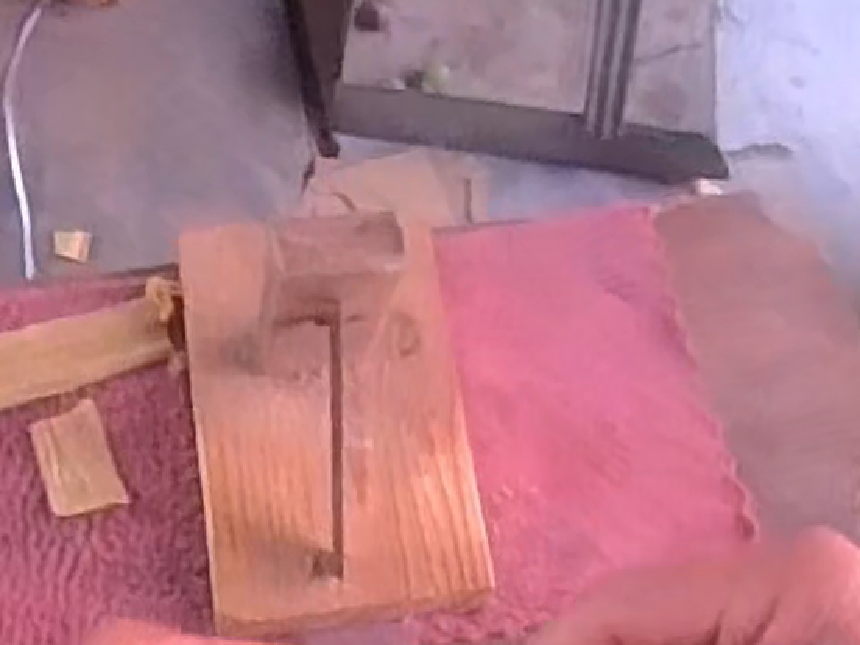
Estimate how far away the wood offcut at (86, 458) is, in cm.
40.9
